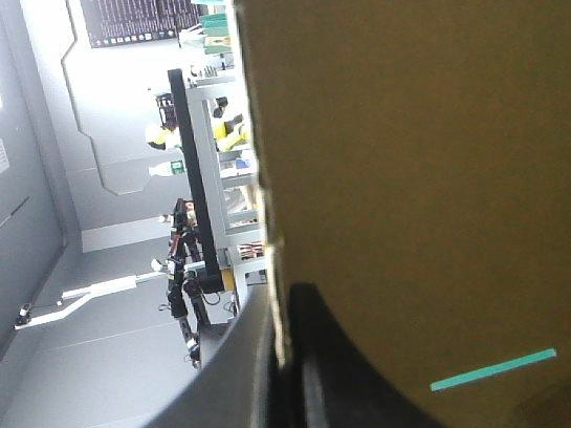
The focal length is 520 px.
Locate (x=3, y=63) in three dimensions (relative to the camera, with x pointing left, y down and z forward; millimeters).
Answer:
(2442, -1307, 4451)

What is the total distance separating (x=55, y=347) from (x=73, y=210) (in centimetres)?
159.4

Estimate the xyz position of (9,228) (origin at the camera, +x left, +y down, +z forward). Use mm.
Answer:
(2269, 114, 4298)

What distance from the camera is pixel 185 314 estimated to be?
212.4cm

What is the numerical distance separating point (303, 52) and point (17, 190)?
491.6 centimetres

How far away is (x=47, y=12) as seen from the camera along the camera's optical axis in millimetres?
4490

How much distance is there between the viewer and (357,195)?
0.165 m

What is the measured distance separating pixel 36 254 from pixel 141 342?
1520 mm

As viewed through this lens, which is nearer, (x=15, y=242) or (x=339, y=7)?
(x=339, y=7)

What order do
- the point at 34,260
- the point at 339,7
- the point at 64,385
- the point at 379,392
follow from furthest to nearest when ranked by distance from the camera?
the point at 34,260 → the point at 64,385 → the point at 339,7 → the point at 379,392

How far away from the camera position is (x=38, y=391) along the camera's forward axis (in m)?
3.660

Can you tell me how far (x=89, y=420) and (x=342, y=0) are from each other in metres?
3.673

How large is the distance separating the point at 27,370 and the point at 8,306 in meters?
0.584

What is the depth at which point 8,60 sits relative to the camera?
4.537 meters

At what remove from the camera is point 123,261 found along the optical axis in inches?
199.45

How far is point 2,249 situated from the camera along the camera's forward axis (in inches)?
164.65

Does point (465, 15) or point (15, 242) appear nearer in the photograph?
point (465, 15)

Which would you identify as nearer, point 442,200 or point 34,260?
point 442,200

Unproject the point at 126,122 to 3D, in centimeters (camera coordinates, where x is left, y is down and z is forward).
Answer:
(151.2, -87.3, 488.2)

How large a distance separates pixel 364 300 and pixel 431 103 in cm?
6.8

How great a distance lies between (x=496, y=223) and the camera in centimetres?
18.1

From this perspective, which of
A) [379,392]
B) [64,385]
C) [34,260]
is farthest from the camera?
[34,260]

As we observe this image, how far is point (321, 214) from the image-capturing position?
163 mm
